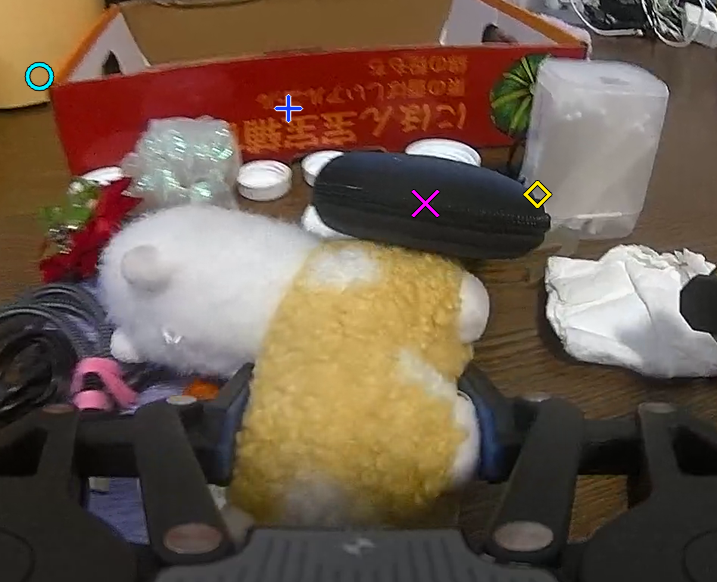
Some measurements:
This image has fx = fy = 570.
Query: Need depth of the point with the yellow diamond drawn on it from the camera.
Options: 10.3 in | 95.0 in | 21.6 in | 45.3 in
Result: 10.3 in
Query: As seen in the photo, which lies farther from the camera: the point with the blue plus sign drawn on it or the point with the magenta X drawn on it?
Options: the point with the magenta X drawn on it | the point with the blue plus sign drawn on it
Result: the point with the blue plus sign drawn on it
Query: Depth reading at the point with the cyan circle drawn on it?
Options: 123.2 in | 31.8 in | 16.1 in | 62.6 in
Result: 16.1 in
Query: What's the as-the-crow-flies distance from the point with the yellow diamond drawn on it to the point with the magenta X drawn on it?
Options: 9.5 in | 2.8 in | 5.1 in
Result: 5.1 in
